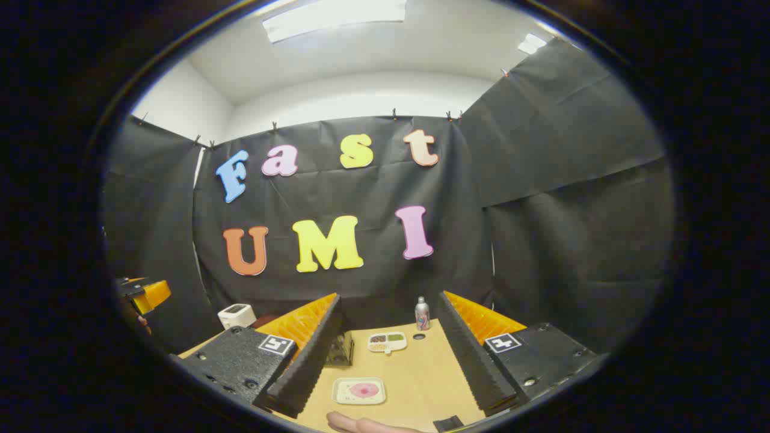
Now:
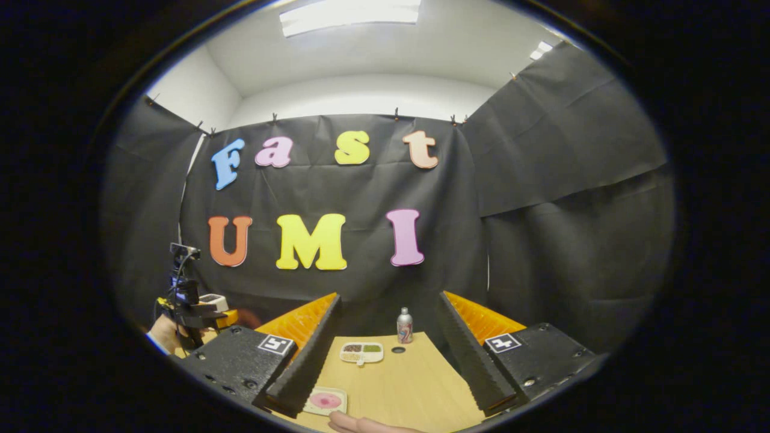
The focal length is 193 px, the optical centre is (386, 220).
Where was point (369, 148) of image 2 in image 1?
[372, 150]
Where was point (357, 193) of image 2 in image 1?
[366, 194]
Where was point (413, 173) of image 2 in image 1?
[416, 171]
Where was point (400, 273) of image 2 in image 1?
[413, 265]
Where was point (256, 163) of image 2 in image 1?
[263, 174]
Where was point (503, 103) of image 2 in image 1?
[496, 99]
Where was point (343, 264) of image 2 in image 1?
[359, 262]
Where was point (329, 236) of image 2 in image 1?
[344, 237]
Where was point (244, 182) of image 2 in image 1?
[254, 193]
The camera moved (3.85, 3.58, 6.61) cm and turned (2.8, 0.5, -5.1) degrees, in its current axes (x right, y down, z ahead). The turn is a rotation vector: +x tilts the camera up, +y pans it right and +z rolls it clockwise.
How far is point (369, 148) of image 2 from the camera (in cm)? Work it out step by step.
Same point in image 1: (372, 150)
Lens distortion: too large to triangulate
Depth ≈ 92.5 cm
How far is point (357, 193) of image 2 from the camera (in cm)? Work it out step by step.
Same point in image 1: (366, 194)
Lens distortion: small
Without the rotation = (366, 194) rotated by (-2.8, -0.5, 5.1) degrees = (366, 202)
Disparity in x = 366 − 357 = 9 px, too small to triangulate
Depth ≈ 88.6 cm
